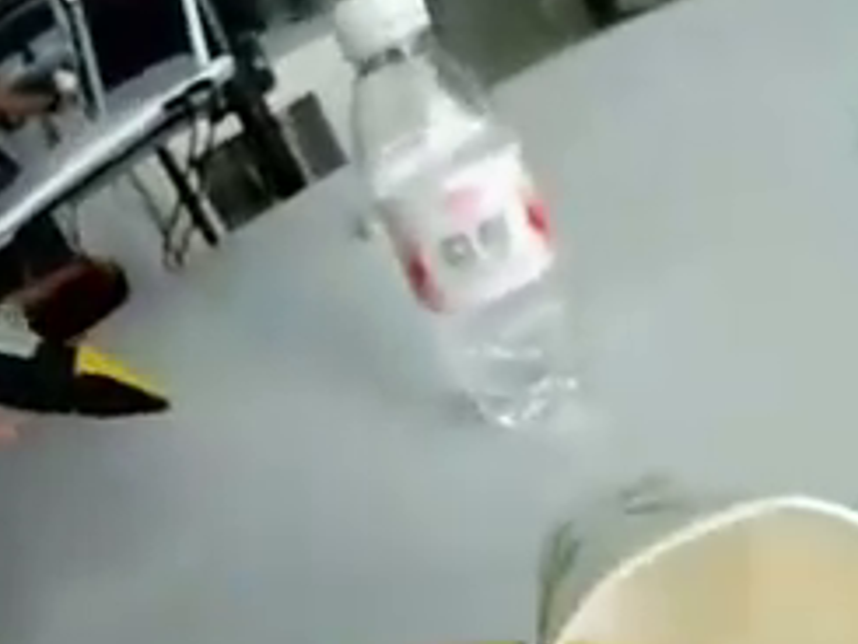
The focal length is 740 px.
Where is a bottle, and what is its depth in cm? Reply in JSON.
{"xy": [436, 155], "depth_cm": 23.7}
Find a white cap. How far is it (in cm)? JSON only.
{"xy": [383, 15], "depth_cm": 22.0}
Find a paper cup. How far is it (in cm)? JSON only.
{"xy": [786, 603], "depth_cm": 10.7}
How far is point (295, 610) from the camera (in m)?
0.25
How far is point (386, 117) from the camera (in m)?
0.24
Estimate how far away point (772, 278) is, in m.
0.33
